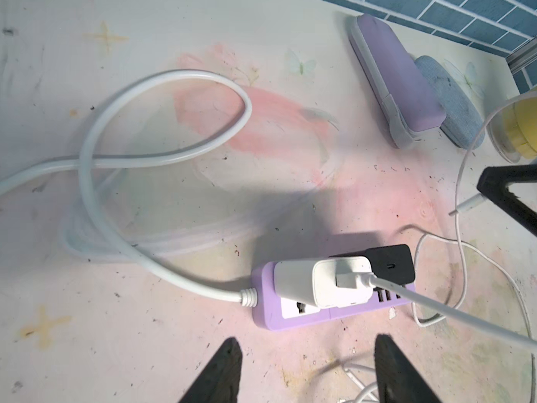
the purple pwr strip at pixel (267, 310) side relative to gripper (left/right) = Left.
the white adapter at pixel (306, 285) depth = 15.9cm.
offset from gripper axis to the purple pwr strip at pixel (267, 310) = Left by 2.9cm, down by 7.0cm.
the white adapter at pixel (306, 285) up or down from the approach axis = Down.
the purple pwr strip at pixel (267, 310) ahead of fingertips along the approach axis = 7.1cm.
